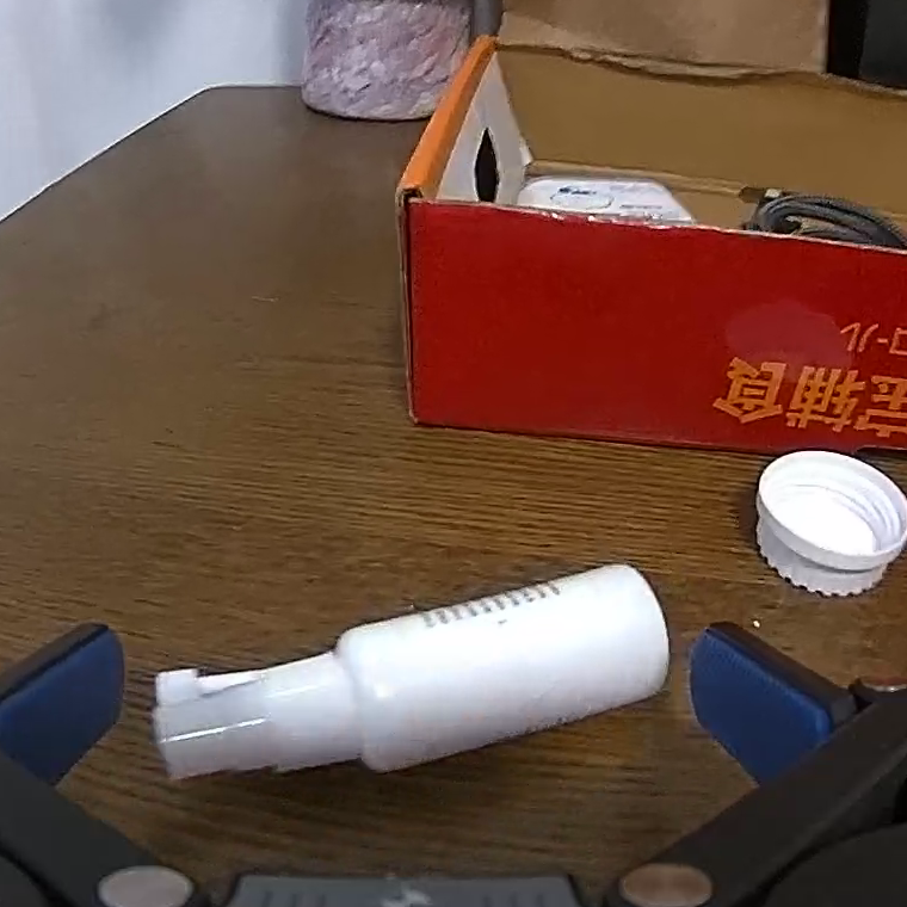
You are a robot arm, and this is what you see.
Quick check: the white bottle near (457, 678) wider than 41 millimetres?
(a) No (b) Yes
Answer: (a) No
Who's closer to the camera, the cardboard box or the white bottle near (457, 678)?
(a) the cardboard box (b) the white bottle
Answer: (b) the white bottle
